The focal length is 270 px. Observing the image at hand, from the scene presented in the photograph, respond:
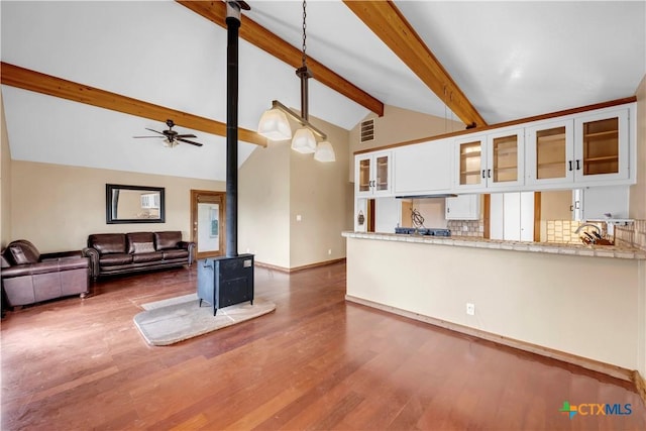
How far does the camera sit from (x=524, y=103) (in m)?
3.42

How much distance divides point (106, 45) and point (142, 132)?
2.49 metres

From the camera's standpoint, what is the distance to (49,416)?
173 centimetres

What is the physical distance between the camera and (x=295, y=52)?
3998mm

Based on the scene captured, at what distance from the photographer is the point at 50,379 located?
212 cm

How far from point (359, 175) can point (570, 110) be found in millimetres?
2447

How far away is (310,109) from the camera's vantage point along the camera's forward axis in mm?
5906

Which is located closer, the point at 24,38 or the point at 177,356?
the point at 177,356

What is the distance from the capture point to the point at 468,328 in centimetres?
291

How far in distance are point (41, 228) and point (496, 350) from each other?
25.6ft

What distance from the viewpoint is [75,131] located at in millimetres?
5000

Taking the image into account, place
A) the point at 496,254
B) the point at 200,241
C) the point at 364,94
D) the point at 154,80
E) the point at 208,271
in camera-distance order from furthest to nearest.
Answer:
the point at 200,241, the point at 364,94, the point at 154,80, the point at 208,271, the point at 496,254

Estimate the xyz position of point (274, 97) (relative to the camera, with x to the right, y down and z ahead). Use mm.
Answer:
(-975, -2353, 5344)

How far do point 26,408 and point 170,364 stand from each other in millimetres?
844

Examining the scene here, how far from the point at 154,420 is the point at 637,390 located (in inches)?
135

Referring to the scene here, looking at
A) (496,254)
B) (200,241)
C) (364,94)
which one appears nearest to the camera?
(496,254)

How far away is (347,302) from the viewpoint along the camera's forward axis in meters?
3.92

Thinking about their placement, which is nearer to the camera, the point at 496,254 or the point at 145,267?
the point at 496,254

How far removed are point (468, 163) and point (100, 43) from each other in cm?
477

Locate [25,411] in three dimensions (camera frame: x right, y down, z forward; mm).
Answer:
(-1961, 1292, 1770)

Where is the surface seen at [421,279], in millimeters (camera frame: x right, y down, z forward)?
(1199, 775, 3268)

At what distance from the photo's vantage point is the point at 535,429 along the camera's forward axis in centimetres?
162

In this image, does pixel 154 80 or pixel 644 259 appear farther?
pixel 154 80
